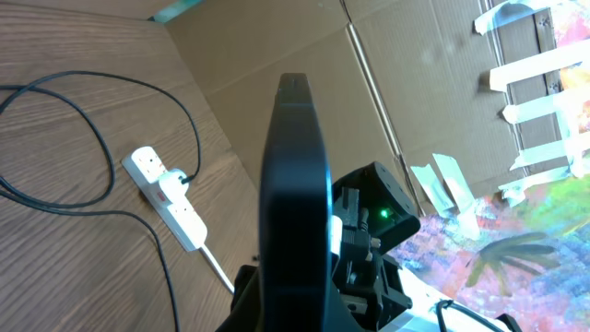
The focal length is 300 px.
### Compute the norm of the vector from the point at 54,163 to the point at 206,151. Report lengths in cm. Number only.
37.5

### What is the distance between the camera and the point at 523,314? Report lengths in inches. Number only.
41.2

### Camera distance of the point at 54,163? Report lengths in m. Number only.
0.388

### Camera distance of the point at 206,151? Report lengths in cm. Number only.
75.0

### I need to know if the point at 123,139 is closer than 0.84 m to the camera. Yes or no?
yes

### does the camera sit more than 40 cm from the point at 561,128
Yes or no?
yes

